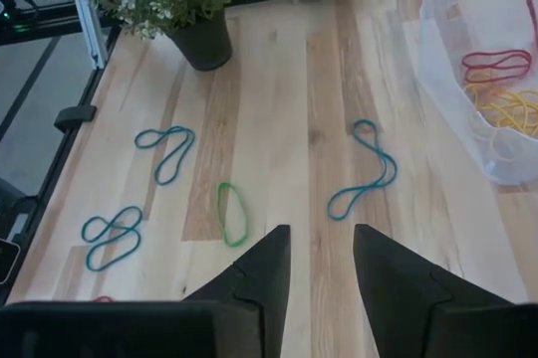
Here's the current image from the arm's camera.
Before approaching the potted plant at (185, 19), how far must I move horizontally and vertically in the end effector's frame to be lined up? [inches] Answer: left 5, up 4
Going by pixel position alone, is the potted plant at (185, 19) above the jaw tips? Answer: yes
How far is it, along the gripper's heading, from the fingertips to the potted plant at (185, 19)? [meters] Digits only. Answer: 0.31
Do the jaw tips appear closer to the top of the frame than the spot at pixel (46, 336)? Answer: yes
